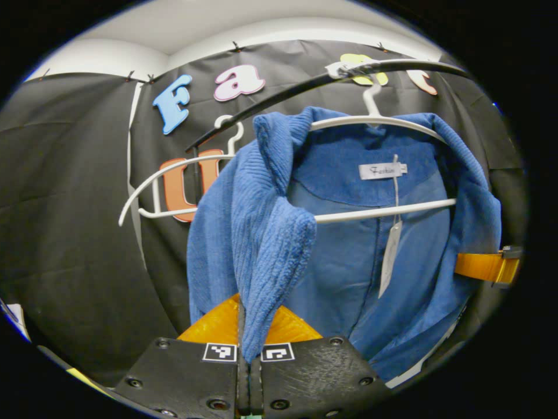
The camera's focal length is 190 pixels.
1. Checking: how far is the blue corduroy jacket at (356, 256) from my camera right now? (Unit: inches)
6.4 inches
2. Which sits in front relative to the camera, the spot at pixel (368, 283) or the spot at pixel (267, 308)?
the spot at pixel (267, 308)
3. What's the distance to the spot at pixel (386, 185) from the camera position? (Unit: inches)
5.6 inches
4. what depth is the spot at pixel (203, 341) at
(Unit: inches)
2.5 inches
5. Calculate the distance from the spot at pixel (387, 205) to the blue corduroy jacket at (356, 256). (Unit: inches)
2.4 inches
